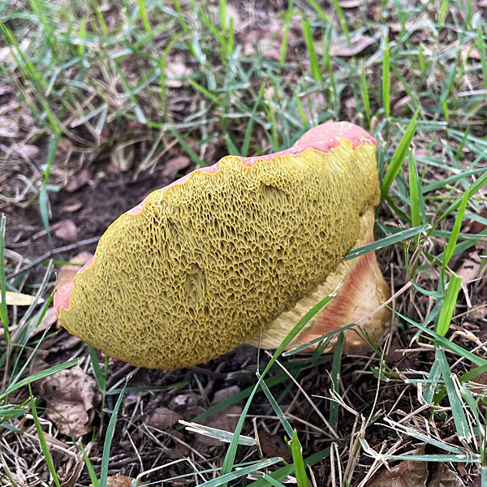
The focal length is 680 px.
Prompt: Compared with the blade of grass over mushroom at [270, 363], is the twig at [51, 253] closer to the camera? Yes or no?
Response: no

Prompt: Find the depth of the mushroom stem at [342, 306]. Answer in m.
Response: around 0.235 metres

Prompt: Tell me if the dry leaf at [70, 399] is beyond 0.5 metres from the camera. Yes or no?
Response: no

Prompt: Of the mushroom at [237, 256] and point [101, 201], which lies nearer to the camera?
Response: the mushroom at [237, 256]

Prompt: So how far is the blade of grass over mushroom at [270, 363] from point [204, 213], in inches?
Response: around 2.1 inches

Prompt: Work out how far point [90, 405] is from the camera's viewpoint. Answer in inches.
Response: around 9.9 inches

